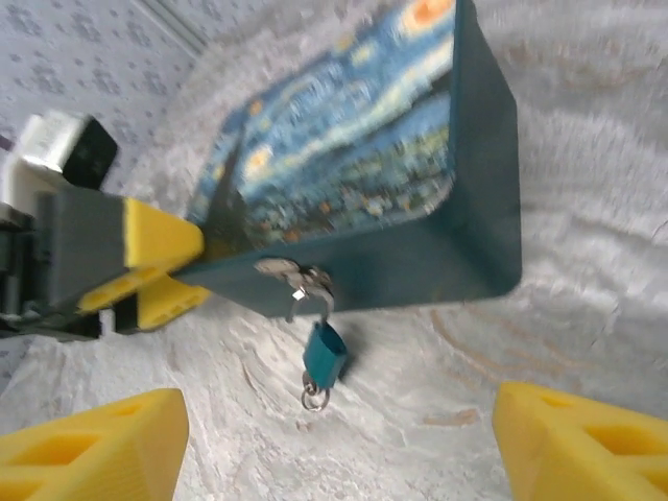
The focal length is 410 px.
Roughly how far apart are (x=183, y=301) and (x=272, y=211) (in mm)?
103

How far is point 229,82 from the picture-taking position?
1.859 ft

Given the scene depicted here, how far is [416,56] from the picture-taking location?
0.166 metres

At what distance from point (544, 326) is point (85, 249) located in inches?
7.51

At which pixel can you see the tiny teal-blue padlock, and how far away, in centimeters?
(324, 352), 19.2 centimeters

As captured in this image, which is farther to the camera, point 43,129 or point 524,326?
point 43,129

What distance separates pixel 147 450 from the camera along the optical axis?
7.8cm

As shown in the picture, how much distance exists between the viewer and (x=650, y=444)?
2.68 inches

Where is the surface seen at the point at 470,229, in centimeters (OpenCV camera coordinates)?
(4.6, -0.7, 13.9)

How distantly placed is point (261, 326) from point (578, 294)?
0.616ft

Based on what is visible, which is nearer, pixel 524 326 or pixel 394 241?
pixel 394 241

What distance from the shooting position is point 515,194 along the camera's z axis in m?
0.186

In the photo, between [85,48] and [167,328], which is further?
[85,48]

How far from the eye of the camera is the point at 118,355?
388 millimetres

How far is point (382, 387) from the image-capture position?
193 mm

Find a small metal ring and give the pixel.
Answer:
(311,397)

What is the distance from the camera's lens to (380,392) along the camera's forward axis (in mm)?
193

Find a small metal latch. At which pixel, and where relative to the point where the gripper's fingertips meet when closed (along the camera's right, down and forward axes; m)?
(277, 269), offset (-0.027, -0.027, 0.084)

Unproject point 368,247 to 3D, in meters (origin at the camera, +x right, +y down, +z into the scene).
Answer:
(0.012, -0.001, 0.151)

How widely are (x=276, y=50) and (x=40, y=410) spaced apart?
0.499 m
